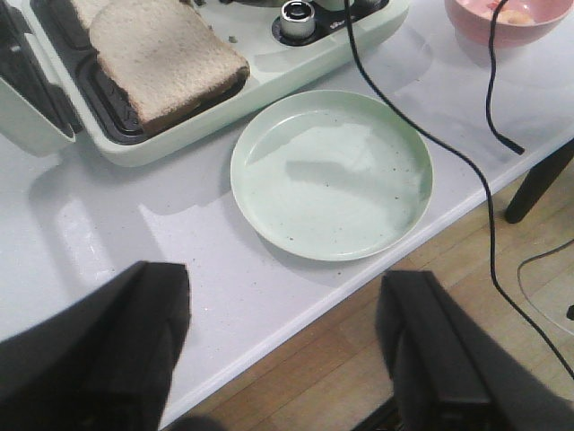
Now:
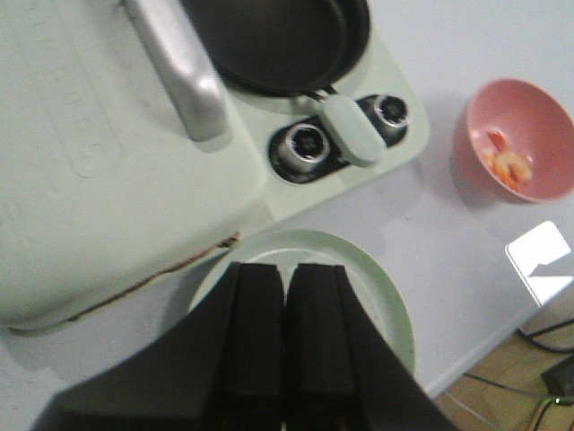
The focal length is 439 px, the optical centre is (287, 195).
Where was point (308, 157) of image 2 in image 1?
[298, 19]
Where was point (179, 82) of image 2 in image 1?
out of view
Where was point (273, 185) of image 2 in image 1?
[280, 51]
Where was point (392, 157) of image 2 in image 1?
[378, 17]
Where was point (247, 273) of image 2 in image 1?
on the gripper
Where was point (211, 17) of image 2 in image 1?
out of view
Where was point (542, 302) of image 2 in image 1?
out of view
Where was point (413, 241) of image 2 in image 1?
[426, 98]
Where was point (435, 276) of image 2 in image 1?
[452, 120]
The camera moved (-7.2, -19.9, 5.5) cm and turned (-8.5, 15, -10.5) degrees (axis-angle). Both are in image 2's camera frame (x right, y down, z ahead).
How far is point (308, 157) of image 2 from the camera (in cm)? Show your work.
Match in image 1: (298, 19)
Lens distortion: small
With the camera's turn undone = (298, 19) rotated by (8.5, -15, 10.5) degrees = (220, -72)
Shift in y = -72 − 157 = -229 px
Pixels from centre = -72 − 195 = -267 px
Depth = (focal length × move down − pixels from centre × move ahead) ÷ shift = (439 × (-19.9) − (-267) × 5.5) ÷ (-229) = (-8736.1 − (-1468.5)) ÷ (-229) = -7267.6 ÷ (-229) = 31.7 cm
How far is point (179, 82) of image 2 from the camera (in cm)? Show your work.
Match in image 1: out of view, so can't triangulate
Depth ≈ 23.2 cm
